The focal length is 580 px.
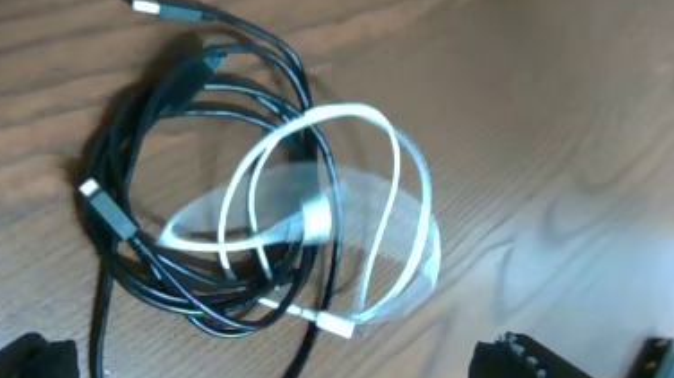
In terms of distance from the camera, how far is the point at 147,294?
24.0cm

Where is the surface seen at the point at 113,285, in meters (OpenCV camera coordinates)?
(-0.094, 0.041, 0.239)

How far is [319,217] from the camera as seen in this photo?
32.0 cm

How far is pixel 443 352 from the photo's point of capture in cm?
39.1

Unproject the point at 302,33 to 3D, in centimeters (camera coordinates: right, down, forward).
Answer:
(-2.0, -8.7, 32.2)

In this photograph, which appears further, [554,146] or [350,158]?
[554,146]

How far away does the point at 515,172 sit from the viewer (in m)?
0.468

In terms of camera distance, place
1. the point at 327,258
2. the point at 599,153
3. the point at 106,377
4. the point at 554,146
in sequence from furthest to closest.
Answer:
the point at 599,153 > the point at 554,146 > the point at 327,258 > the point at 106,377

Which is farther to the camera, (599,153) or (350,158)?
(599,153)

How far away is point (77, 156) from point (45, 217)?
28mm

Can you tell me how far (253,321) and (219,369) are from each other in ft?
0.089

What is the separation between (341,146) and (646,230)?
44.0 cm

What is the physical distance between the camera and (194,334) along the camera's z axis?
264mm

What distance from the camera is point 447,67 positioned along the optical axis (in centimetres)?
41.5

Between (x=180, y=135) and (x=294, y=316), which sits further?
(x=294, y=316)

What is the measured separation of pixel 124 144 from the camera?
0.791 ft

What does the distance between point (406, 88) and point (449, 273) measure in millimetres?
126

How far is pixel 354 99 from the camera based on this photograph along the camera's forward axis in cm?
34.7

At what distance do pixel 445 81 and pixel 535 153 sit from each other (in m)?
0.124

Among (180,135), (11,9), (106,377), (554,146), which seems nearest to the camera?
(11,9)

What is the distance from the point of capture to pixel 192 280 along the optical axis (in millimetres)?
254

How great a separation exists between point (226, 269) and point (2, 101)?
0.402ft

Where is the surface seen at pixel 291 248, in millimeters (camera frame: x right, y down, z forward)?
(-24, 30, 297)
